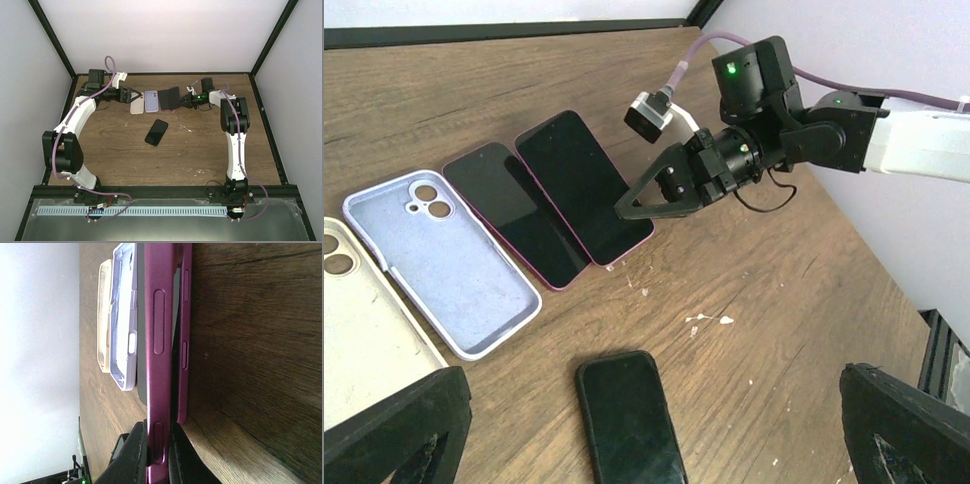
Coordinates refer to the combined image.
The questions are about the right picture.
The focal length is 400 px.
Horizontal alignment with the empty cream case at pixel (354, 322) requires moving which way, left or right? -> left
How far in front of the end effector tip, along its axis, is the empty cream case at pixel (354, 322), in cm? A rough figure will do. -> 14
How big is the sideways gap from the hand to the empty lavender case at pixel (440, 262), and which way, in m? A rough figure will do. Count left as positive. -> 0.16
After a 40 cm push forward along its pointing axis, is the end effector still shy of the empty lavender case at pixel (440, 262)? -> No.
